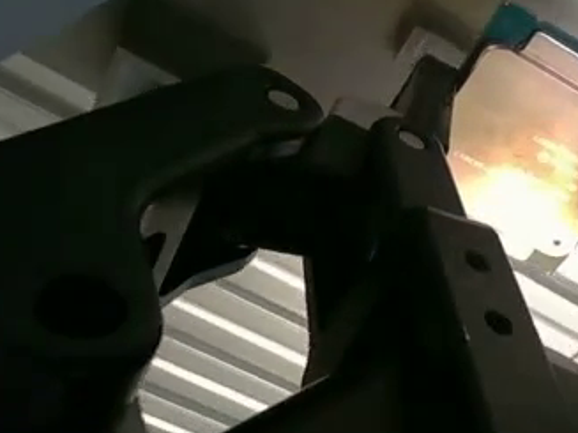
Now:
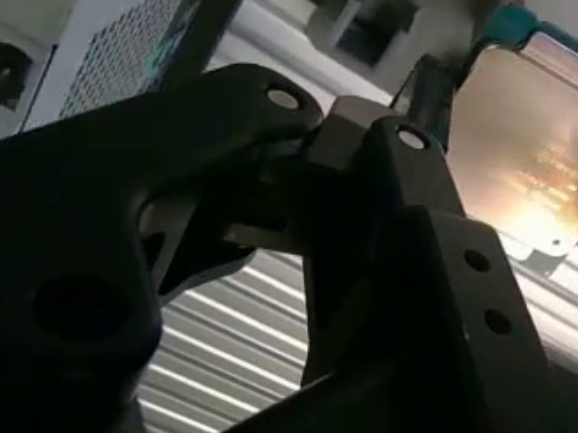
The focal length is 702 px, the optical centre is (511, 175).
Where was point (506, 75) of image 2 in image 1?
moved
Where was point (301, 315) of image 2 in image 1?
hidden
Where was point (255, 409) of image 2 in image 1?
out of view
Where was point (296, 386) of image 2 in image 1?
out of view
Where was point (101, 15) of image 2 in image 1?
out of view
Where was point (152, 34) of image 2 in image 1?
out of view
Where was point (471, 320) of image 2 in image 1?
on the gripper
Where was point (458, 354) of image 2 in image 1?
on the gripper
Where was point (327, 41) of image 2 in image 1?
out of view
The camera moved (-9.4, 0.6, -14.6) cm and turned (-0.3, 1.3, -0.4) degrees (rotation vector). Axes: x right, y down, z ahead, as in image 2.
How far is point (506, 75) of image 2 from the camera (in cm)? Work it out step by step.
In image 1: it moved, so can't triangulate
Depth by eye ≈ 12.9 cm
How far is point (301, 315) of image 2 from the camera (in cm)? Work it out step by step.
In image 1: hidden, so can't triangulate
Depth by eye ≈ 46.5 cm
